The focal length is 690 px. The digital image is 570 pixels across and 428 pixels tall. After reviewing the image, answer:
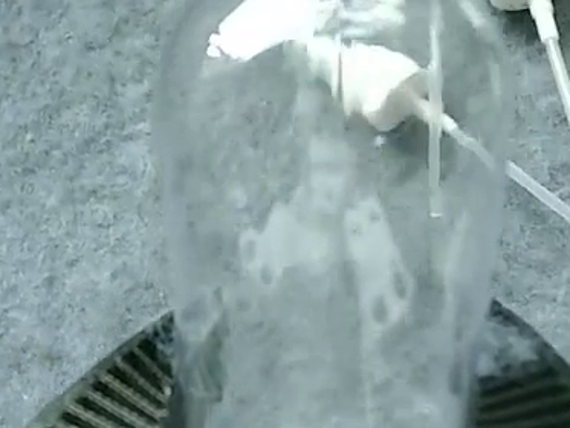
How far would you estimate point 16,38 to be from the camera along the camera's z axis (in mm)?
239

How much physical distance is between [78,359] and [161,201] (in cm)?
5.2

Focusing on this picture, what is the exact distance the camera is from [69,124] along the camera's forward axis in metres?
0.223

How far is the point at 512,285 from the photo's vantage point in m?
0.175

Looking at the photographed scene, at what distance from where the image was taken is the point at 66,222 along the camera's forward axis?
0.213m

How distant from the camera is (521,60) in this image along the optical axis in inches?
7.40

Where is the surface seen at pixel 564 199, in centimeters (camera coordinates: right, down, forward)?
(7.0, -0.4, 17.7)

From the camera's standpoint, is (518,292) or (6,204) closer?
(518,292)

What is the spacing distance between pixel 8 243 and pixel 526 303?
15.5cm

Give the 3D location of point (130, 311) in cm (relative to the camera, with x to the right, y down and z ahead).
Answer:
(-4.5, 2.8, 19.9)

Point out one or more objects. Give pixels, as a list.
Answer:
- clear bottle (333, 194)

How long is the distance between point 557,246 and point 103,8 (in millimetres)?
162

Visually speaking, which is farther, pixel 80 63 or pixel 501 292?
pixel 80 63

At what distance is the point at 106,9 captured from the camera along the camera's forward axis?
0.232 m

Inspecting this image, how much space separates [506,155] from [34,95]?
0.152 metres

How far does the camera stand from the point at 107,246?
207mm

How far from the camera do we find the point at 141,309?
19.9cm
